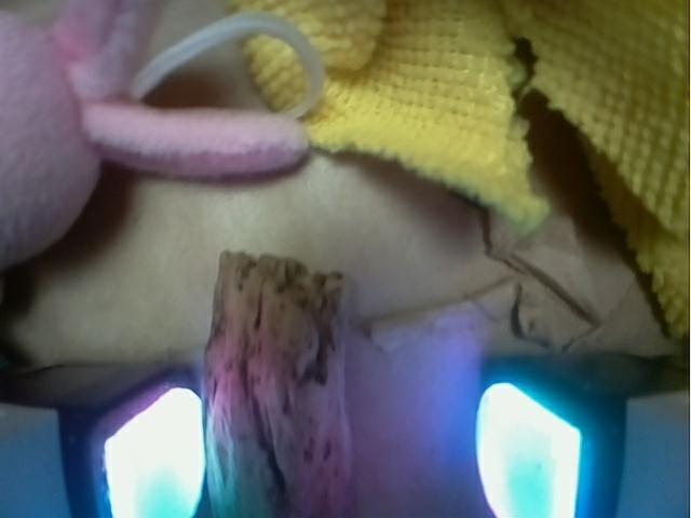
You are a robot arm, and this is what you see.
Estimate the camera's range to the spot at pixel <382, 185>. Use a full sentence. Answer: In camera coordinates, the spot at pixel <382, 185> has a depth of 90 mm.
Range to the spot at pixel <153, 207>? Use a full sentence. Answer: Judging by eye, the spot at pixel <153, 207> is 88 mm from the camera.
what is distance of the spot at pixel <395, 187> to the camera
Use a full sentence. Answer: The spot at pixel <395, 187> appears at a camera distance of 90 mm.
Checking: how far is the spot at pixel <153, 207> from the spot at pixel <382, 185>? Use a full sentence. Answer: The segment joining the spot at pixel <153, 207> and the spot at pixel <382, 185> has a length of 58 mm.
What is the Euclidean distance between the spot at pixel <395, 187> and the spot at pixel <183, 231>? Reply in plain English. Answer: Straight-line distance, the spot at pixel <395, 187> to the spot at pixel <183, 231>: 55 mm.
